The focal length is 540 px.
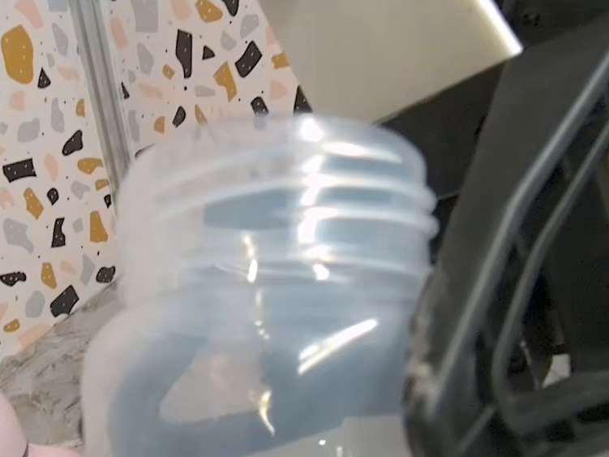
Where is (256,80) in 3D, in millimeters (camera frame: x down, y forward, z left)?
(-189, 801, 73)

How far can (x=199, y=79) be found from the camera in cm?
81.7

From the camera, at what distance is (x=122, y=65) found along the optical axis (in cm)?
83.2

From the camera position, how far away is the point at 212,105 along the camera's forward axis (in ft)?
2.705

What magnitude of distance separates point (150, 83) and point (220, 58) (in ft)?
0.389

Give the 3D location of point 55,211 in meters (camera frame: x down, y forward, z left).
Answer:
(-0.021, 0.771, 0.365)

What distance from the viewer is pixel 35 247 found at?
735 millimetres

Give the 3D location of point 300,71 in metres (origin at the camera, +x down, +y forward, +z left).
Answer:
(-0.036, 0.144, 0.002)

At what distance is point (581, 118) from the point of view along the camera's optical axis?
9.7 centimetres

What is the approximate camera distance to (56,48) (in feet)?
2.524

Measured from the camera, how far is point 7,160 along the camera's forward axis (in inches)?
27.25

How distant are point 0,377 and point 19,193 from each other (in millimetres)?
231

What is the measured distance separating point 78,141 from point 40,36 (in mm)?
140

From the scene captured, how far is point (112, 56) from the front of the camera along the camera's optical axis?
2.721 feet

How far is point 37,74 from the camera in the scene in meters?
0.738

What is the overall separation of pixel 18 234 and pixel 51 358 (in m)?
0.167
